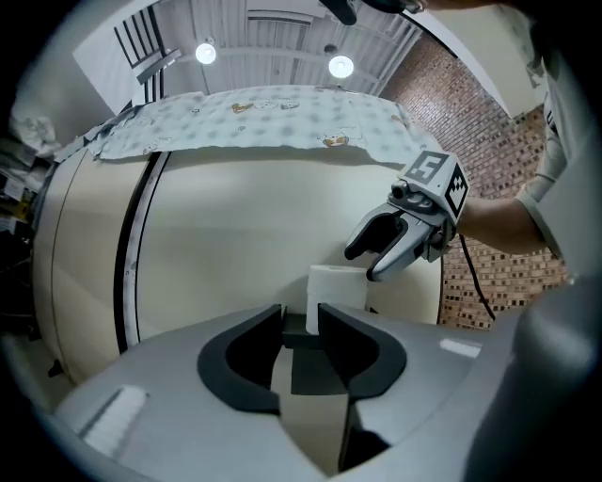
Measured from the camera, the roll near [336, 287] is 7 inches away.
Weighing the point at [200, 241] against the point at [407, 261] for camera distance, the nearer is the point at [407, 261].
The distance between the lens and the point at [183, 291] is 11 inches.
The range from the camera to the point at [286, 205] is 12 inches.
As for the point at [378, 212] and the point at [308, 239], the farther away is the point at [308, 239].
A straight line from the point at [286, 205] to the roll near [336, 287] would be 8 inches long.
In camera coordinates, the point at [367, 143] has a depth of 13 inches.
